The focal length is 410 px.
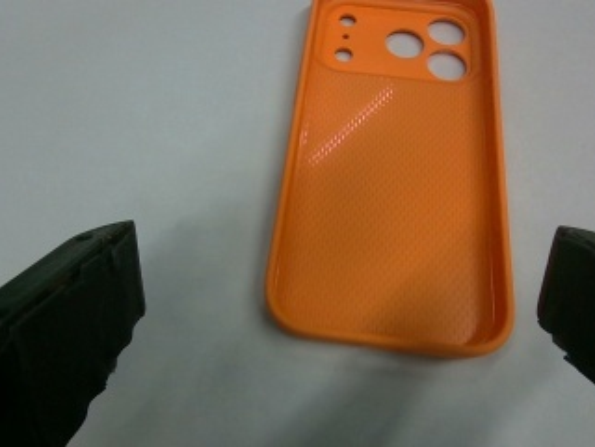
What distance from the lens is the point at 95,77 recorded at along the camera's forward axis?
0.17m

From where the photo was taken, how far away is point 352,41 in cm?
17.2

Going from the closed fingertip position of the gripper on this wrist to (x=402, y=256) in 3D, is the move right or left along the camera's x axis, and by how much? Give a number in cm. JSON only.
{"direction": "right", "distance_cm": 2.4}

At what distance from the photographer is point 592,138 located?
0.508 feet

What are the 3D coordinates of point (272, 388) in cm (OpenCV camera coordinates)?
(-0.7, 4.9, 12.1)

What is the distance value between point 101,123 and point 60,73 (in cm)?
3.5

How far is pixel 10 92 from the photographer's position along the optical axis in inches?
6.59

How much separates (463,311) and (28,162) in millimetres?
165

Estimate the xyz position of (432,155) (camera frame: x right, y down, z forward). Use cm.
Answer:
(5.1, -2.6, 15.1)

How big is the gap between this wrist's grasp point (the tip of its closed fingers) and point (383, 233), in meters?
0.03

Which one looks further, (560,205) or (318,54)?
(318,54)

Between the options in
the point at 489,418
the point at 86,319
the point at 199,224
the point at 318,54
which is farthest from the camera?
the point at 318,54

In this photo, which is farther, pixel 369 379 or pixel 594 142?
pixel 594 142

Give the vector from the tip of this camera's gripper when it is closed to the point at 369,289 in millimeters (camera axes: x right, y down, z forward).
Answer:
(12, 14, 18)

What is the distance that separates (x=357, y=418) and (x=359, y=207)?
68mm

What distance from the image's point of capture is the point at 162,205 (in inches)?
5.73

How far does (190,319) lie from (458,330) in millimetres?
85

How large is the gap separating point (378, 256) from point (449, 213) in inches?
1.21

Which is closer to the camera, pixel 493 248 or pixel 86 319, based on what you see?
pixel 86 319

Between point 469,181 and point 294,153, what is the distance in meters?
0.07

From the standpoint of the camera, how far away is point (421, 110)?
0.16 meters

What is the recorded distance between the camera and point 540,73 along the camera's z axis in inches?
6.62

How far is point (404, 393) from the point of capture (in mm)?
119

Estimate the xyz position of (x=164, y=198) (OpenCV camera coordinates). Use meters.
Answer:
(-0.048, -0.009, 0.147)

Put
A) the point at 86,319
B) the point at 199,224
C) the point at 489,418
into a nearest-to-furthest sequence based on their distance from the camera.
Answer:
the point at 86,319
the point at 489,418
the point at 199,224

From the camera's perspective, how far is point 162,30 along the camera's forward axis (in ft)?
0.59

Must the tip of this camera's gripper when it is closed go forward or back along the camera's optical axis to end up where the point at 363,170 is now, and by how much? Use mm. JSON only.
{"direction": "forward", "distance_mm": 35}
